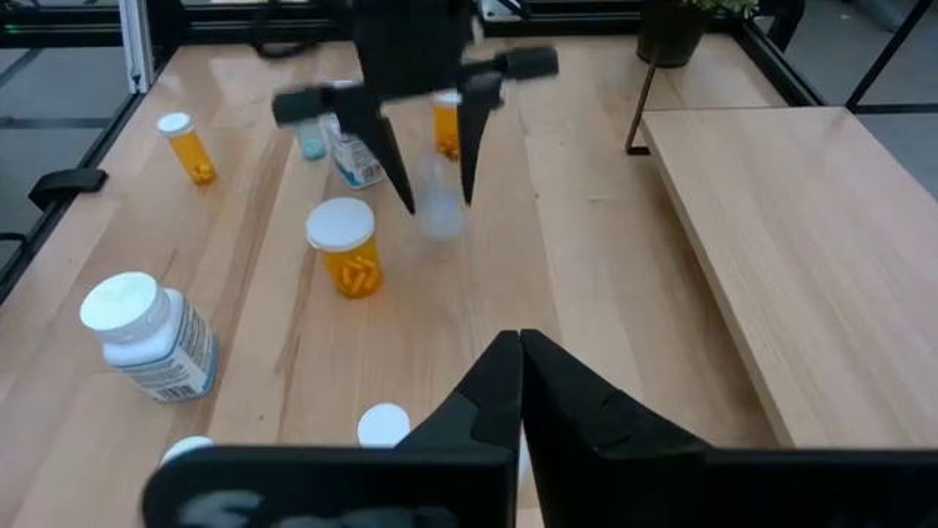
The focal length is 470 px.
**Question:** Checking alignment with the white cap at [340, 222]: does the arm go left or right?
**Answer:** Left.

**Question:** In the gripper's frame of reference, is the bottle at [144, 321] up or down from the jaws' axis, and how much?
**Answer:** Down by 65 mm.

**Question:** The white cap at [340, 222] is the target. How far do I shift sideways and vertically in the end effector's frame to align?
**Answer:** Left by 99 mm and down by 29 mm.

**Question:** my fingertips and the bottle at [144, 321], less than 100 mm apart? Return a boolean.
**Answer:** False

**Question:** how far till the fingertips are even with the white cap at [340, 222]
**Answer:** About 214 mm.

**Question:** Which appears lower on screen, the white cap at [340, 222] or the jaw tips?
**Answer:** The jaw tips.

